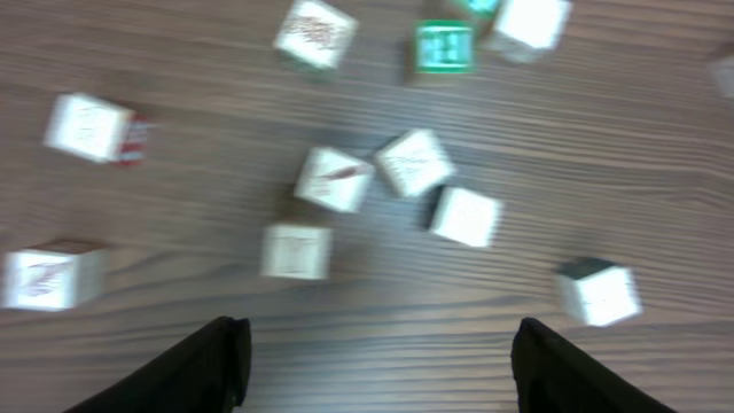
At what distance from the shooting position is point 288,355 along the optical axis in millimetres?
243

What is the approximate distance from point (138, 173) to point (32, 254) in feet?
0.22

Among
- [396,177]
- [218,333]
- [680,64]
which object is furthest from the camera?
[680,64]

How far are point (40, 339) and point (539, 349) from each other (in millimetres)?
287

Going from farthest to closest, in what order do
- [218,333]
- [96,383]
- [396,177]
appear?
[96,383]
[396,177]
[218,333]

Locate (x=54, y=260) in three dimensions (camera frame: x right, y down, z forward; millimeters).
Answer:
(-168, 29, 198)

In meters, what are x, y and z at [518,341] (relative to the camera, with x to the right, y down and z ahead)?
(0.037, 0.033, 0.091)

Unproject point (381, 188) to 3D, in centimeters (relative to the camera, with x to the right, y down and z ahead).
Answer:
(0.9, -1.2, 24.2)

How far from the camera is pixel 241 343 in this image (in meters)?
0.09

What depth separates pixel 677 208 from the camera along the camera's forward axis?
10.25 inches

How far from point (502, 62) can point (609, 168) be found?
10.4cm

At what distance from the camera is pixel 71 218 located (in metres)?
0.23

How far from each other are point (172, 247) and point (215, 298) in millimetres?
42

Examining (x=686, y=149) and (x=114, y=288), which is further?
(x=686, y=149)

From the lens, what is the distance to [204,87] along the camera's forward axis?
23.0 centimetres

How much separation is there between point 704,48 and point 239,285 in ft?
1.16

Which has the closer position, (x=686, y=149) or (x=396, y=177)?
(x=396, y=177)

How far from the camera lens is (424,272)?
0.812 feet

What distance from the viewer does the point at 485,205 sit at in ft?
0.71

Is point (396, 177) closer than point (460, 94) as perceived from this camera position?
Yes

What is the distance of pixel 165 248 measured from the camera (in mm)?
233

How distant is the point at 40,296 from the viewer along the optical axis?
0.20m

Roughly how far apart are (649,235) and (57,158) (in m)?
0.39
